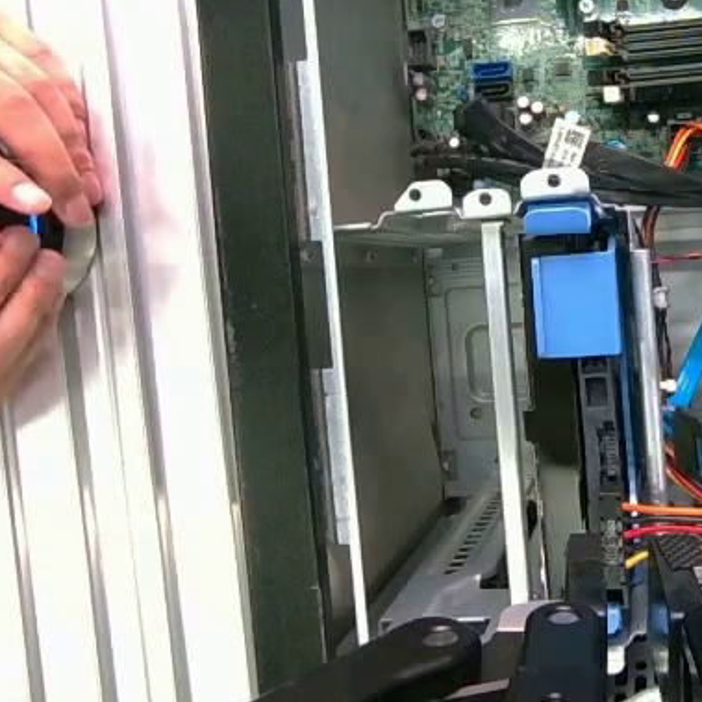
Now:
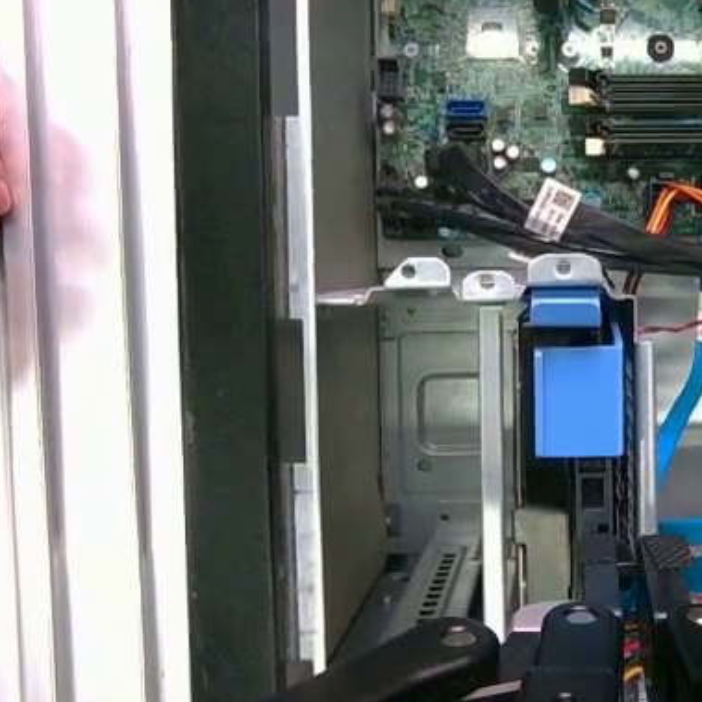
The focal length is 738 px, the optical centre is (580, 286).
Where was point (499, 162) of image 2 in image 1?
[525, 118]
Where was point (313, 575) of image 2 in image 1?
[345, 468]
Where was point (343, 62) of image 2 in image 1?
[370, 32]
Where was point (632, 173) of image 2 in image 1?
[652, 117]
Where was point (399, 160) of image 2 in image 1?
[433, 125]
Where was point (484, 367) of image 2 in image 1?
[489, 281]
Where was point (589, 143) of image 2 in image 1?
[607, 91]
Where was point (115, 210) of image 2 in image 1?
[190, 193]
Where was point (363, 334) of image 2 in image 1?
[410, 289]
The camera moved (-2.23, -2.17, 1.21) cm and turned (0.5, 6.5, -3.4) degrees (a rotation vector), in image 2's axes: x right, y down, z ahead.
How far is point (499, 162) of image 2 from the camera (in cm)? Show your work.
In image 1: (525, 118)
Lens distortion: small
With the camera's turn undone = (525, 118) rotated by (-0.5, -6.5, 3.4) degrees = (450, 117)
Shift in x = 450 - 499 = -49 px
Pixels from centre = 450 - 580 = -130 px
Depth = (focal length * move right - pixels from centre * move ahead) / shift = (738 * (-2.23) - (-130) * 1.21) / (-49) = (-1645.74 - (-157.3)) / (-49) = -1488.44 / (-49) = 30.4 cm
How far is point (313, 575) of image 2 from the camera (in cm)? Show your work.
In image 1: (345, 468)
Lens distortion: small
With the camera's turn undone = (345, 468) rotated by (-0.5, -6.5, 3.4) degrees = (237, 466)
Shift in y = 466 - 575 = -109 px
Pixels from centre = 466 - 286 = 180 px
Depth = (focal length * move down - pixels from centre * move ahead) / shift = (738 * (-2.17) - 180 * 1.21) / (-109) = (-1601.46 - 217.8) / (-109) = -1819.26 / (-109) = 16.7 cm
